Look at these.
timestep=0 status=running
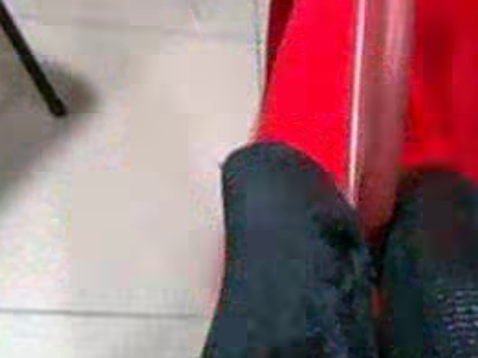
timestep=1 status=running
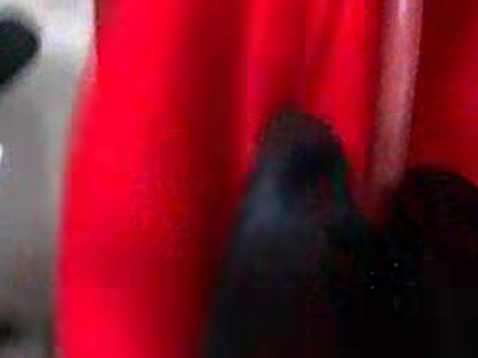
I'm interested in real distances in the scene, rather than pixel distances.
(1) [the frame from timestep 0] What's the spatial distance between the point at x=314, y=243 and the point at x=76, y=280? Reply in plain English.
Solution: The distance is about 91 cm.
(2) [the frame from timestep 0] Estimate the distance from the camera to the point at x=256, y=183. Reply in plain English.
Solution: The camera is 8 cm from the point at x=256, y=183.
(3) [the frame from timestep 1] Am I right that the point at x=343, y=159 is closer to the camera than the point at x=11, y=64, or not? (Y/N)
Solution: Y
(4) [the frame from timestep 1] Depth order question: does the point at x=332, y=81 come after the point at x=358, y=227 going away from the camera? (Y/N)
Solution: Y
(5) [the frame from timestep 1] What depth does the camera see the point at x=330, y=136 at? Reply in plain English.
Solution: I'd estimate 8 cm.
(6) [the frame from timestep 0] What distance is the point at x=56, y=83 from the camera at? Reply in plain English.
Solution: About 117 cm from the camera.
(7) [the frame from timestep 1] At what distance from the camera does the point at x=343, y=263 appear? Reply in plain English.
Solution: Close to 7 cm.
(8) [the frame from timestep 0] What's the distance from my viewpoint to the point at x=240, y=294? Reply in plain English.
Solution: Roughly 7 cm from the viewpoint.
